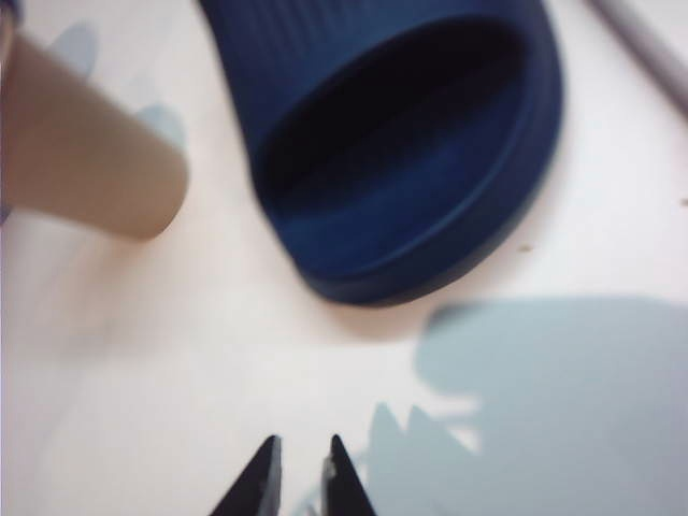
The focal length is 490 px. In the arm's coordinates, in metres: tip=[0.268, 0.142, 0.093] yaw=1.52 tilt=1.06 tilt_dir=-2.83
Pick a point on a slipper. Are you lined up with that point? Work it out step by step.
Slipper: pixel (400, 118)
Spot straight below the gripper: (437, 455)
Error right in the image ≈ 0.004 m
Error up in the image ≈ 0.104 m
Image right, in the arm's axes = (cos(yaw), sin(yaw)) = (cos(1.52), sin(1.52)) = (0.051, 0.999)
Image up, in the arm's axes = (-sin(yaw), cos(yaw)) = (-0.999, 0.051)
Move = error right × image right + error up × image up = 0.004 × (0.051, 0.999) + 0.104 × (-0.999, 0.051) = (-0.104, 0.009) m
New position = tip + move = (0.268, 0.142) + (-0.104, 0.009) = (0.164, 0.151) m
Distance to move = √((-0.104)² + 0.009²) = 0.104 m
Lined up (within 0.02 m)? 0.104 ≥ 0.02, so no
